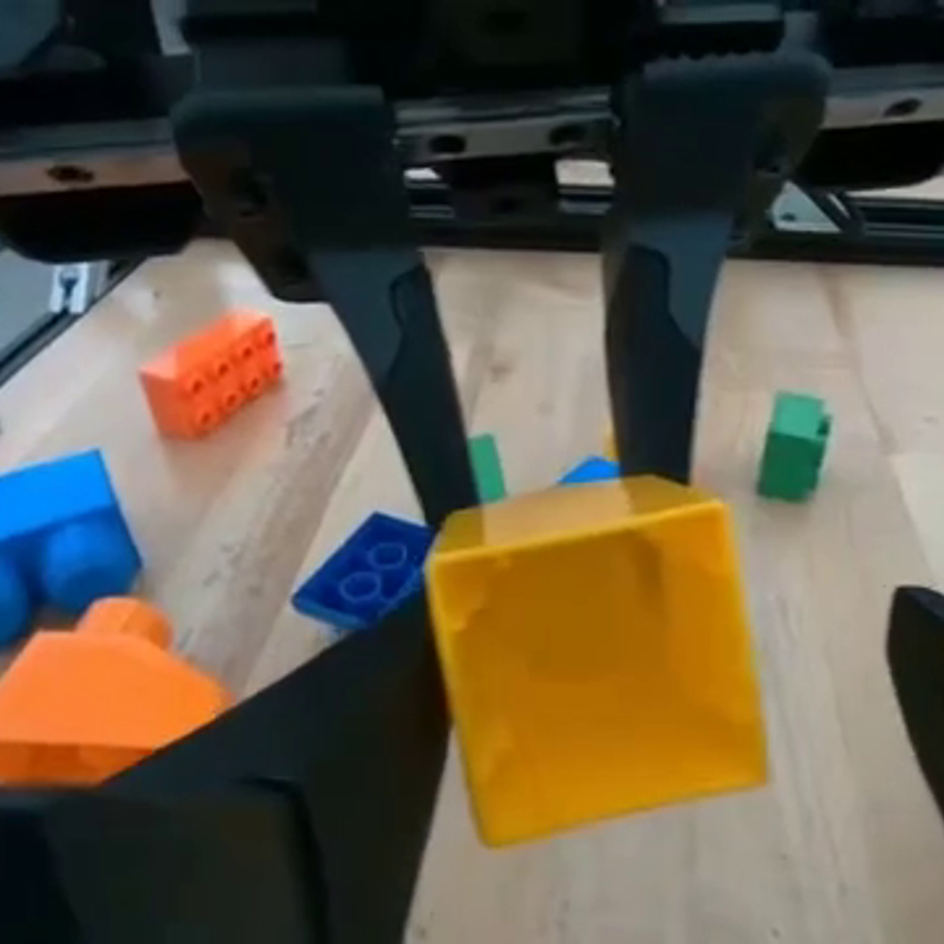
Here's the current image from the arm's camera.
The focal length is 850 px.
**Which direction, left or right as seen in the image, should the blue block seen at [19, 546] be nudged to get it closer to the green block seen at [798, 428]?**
Right.

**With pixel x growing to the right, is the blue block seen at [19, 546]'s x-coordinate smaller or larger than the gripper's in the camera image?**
Smaller.

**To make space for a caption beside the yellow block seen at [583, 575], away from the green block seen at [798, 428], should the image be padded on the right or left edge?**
Left.

